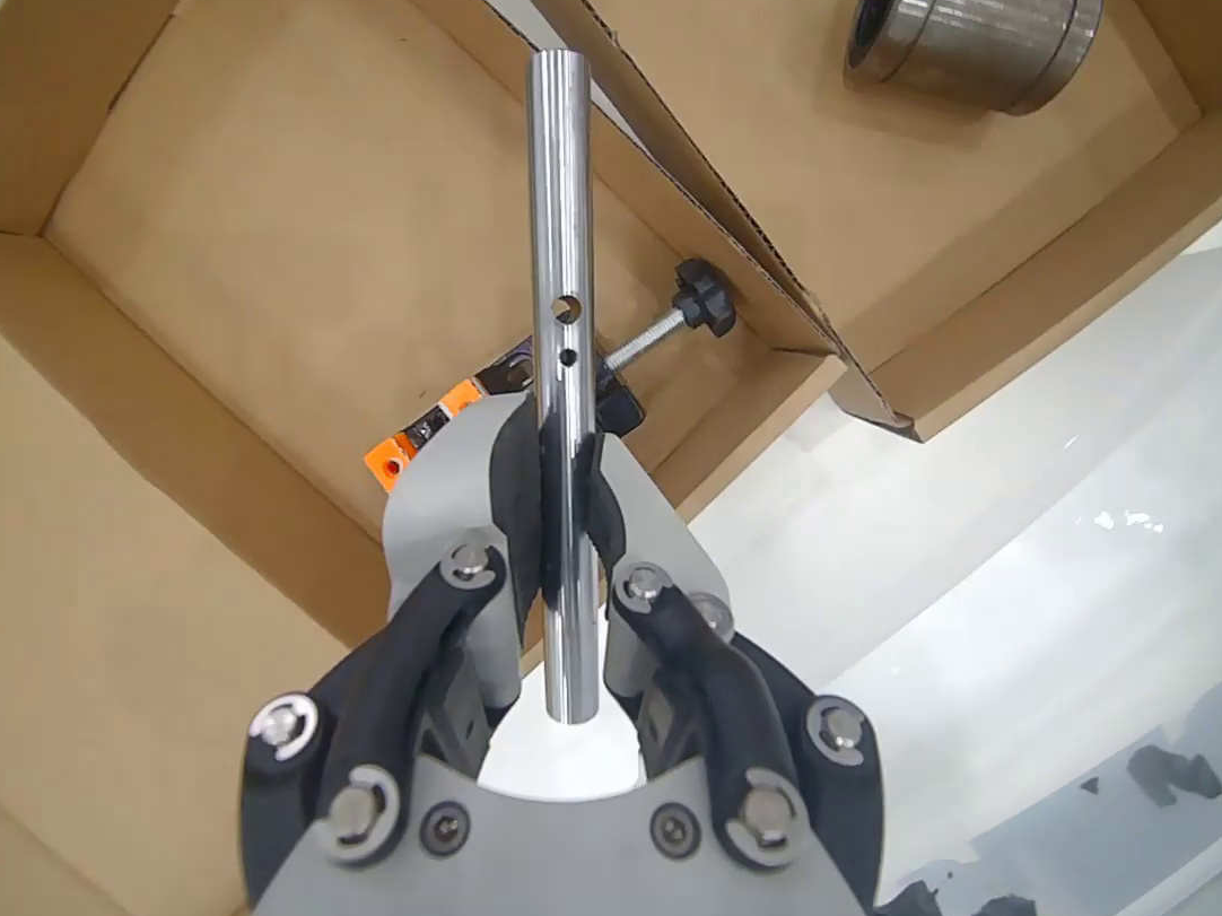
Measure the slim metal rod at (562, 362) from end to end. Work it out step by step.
Real size ≈ 16.1 cm
Opposite edges: (557, 50), (568, 723)
Apparent size = sqrt((568 - 557)^2 + (723 - 50)^2) = 673 px
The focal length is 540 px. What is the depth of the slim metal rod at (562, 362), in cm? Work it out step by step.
Distance from the camera = focal length * real size / apparent size = 540 * 16.1 / 673 = 12.9 cm
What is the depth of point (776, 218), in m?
0.228
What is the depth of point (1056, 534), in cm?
25.0
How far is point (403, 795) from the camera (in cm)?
5.9
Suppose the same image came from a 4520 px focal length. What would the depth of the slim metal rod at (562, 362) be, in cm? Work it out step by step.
Distance from the camera = focal length * real size / apparent size = 4520 * 16.1 / 673 = 108.1 cm
